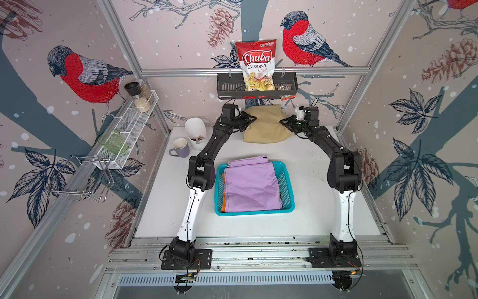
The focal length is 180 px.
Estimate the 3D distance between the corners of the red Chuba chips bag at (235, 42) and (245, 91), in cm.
21.5
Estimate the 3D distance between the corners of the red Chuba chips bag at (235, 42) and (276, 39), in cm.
18.4
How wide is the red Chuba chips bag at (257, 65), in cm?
15.5
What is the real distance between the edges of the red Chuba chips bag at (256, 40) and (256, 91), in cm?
21.7
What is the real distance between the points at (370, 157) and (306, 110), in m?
0.48
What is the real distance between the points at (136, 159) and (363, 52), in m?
1.29
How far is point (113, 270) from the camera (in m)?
0.73
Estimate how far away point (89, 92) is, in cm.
67.8
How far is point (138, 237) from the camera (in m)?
0.83
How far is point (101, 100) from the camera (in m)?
0.73
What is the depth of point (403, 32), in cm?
78.5
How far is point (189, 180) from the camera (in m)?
0.71
